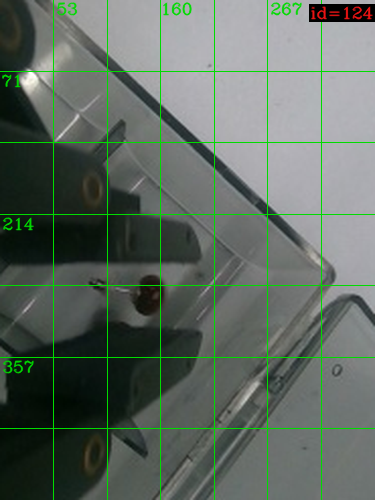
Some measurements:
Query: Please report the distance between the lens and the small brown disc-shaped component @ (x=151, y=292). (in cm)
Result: 12.7 centimetres
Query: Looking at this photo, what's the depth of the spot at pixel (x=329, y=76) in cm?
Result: 15.0 centimetres
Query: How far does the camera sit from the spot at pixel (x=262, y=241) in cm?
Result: 13.9 centimetres
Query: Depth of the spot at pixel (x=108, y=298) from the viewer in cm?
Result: 12.8 centimetres
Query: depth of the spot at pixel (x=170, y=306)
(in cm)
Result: 13.3 centimetres
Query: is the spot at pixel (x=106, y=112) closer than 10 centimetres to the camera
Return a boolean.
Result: false
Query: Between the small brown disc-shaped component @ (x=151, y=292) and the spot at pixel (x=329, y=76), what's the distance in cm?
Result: 9.6 centimetres
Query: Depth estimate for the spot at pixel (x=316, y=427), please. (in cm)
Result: 14.3 centimetres
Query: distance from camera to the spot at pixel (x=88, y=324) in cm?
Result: 12.8 centimetres
